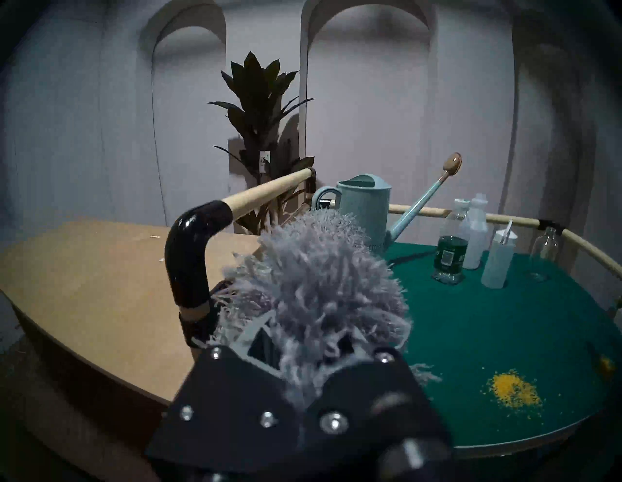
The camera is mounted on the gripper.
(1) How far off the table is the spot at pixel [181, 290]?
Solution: 16.8 cm.
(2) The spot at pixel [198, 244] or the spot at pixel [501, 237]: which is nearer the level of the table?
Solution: The spot at pixel [501, 237].
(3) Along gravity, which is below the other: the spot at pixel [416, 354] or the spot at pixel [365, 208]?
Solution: The spot at pixel [416, 354].
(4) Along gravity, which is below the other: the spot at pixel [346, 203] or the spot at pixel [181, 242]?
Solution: The spot at pixel [346, 203].
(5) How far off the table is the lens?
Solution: 27.5 cm.
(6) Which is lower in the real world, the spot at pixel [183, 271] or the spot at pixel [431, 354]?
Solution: The spot at pixel [431, 354].
